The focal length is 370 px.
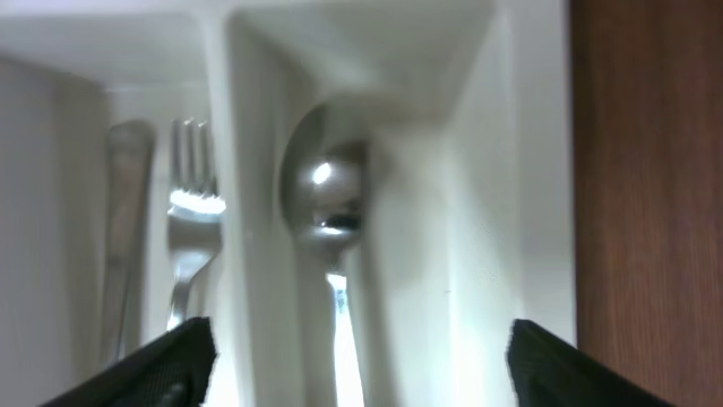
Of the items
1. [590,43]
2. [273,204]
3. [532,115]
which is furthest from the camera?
[590,43]

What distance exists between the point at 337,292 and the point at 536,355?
107 mm

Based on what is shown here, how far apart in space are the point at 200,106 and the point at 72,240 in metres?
0.08

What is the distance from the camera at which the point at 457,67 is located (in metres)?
0.15

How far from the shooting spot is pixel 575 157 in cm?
18.2

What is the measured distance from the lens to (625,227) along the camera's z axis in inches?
7.33

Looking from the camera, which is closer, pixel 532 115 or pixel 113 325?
pixel 532 115

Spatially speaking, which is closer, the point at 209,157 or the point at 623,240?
the point at 209,157

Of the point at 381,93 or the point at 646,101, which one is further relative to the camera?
the point at 646,101

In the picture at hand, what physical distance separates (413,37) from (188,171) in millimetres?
112

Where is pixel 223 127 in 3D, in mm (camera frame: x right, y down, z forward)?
(-47, -26, 125)

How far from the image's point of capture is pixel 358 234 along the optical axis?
17.3 centimetres

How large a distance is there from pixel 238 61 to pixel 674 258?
22.8 centimetres

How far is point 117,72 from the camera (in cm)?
15.2

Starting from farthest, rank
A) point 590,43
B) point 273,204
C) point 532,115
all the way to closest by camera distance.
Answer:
point 590,43
point 273,204
point 532,115

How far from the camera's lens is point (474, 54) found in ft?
0.48

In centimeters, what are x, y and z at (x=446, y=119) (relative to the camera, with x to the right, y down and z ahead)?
(3.9, -3.9, 16.8)

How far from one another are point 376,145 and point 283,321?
0.09 meters

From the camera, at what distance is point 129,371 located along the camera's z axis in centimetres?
6.4

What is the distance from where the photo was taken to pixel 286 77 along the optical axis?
159mm

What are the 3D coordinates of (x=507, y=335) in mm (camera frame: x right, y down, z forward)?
(56, 50, 140)

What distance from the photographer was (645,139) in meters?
0.18

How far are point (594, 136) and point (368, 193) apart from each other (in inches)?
4.62
